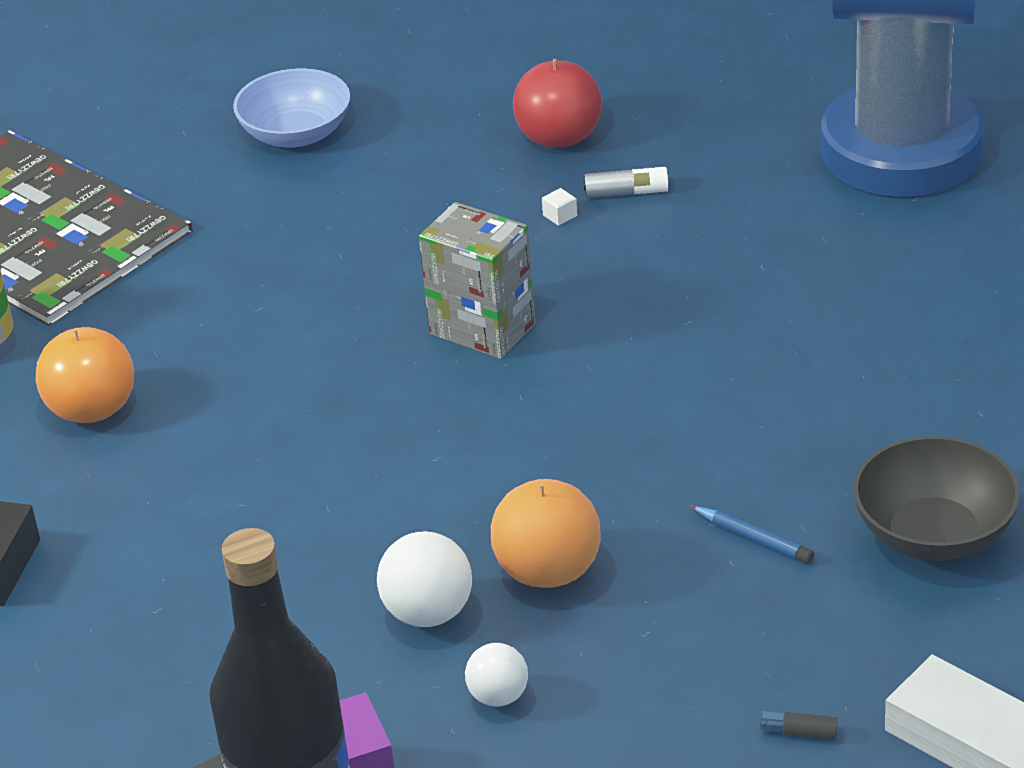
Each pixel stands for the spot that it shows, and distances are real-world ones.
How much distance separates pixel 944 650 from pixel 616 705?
230 millimetres

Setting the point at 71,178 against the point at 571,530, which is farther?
the point at 71,178

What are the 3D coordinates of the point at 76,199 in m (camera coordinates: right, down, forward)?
(-0.377, -0.160, 2.307)

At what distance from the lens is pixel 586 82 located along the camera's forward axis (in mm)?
2301

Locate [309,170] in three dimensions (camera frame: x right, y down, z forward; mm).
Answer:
(-177, -187, 2335)

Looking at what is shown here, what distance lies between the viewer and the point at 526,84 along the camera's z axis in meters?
2.303

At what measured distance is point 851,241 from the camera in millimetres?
2202

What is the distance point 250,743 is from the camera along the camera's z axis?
5.140ft

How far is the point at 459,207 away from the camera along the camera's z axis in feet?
6.908

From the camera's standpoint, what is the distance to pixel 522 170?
231.3 centimetres

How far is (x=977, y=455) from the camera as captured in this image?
1.936 m

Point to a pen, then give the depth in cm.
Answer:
(757,534), 192.2 cm

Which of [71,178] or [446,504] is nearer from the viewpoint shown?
[446,504]

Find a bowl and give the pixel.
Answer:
(292, 106)

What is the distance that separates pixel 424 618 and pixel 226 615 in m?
0.153

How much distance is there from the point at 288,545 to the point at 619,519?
244 mm

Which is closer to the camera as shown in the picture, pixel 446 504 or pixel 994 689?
pixel 994 689

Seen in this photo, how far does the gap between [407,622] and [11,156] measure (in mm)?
724

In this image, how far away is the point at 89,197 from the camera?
2.308m
